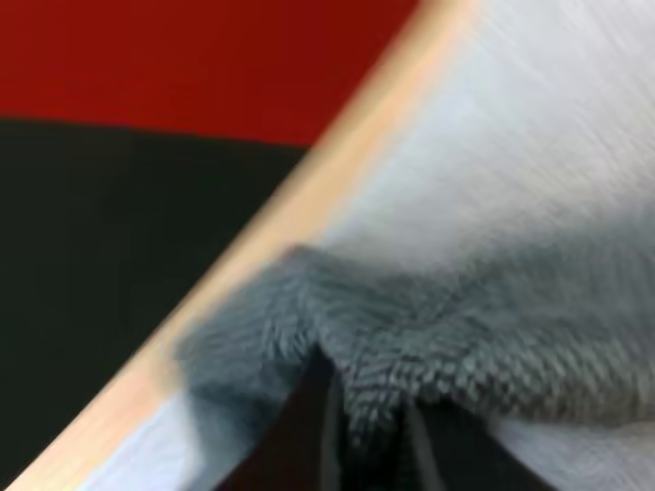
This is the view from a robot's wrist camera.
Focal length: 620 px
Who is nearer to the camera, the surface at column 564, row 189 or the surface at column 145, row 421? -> the surface at column 564, row 189
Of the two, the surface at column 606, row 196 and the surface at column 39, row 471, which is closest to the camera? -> the surface at column 606, row 196
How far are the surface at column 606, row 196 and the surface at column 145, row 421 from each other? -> about 0.230 m
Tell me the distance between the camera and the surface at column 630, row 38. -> about 0.238 m
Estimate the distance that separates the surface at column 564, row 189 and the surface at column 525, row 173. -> about 0.018 m
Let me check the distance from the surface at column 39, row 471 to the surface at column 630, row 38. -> about 0.357 m
